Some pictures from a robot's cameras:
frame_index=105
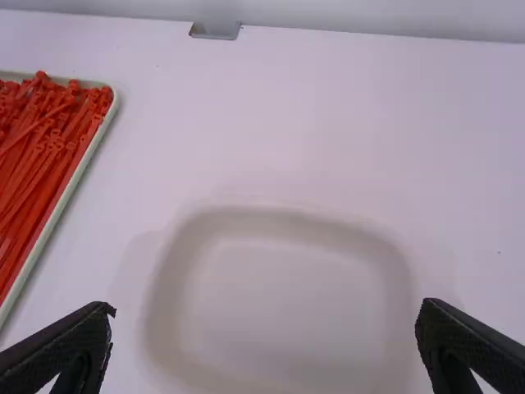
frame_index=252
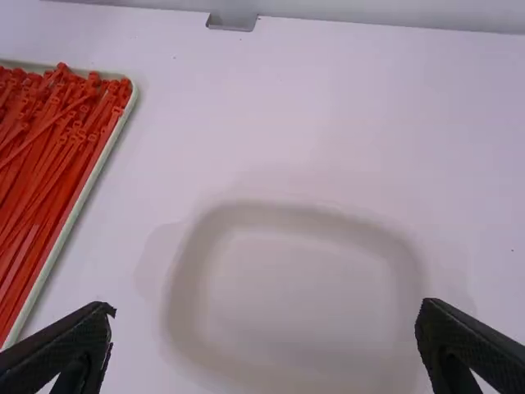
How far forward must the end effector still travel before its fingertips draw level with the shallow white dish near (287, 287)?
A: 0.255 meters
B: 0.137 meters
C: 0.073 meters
B
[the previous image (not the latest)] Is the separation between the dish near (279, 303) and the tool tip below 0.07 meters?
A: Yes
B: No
B
